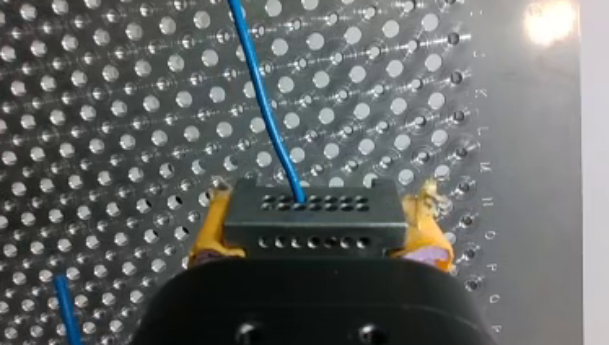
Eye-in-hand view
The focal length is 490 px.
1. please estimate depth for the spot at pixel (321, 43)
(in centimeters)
It's about 26.2 cm away.
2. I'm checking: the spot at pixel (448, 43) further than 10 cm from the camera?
Yep.
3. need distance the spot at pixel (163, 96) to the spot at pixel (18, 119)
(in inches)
My estimate is 3.7 in.
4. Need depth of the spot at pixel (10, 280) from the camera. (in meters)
Looks like 0.331 m.
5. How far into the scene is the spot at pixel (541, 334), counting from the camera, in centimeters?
It's about 28.7 cm away.
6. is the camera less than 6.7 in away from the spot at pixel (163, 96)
Nope.
